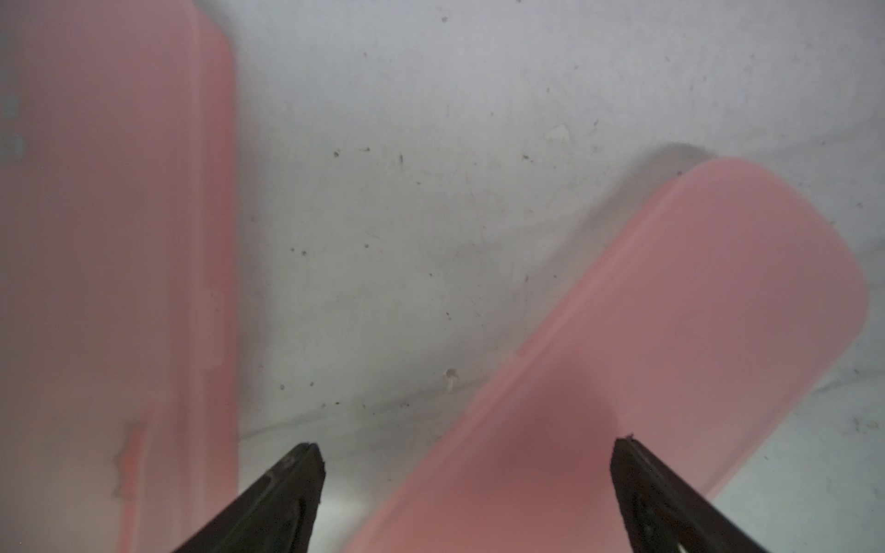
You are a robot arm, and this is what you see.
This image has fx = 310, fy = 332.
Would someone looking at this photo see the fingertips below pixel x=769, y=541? No
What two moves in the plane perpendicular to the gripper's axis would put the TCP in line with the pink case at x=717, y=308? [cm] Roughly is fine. Right: 9 centimeters / up: 3 centimeters
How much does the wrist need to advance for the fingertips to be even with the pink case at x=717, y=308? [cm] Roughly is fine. 3 centimeters
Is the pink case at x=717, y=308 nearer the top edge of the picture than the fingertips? Yes
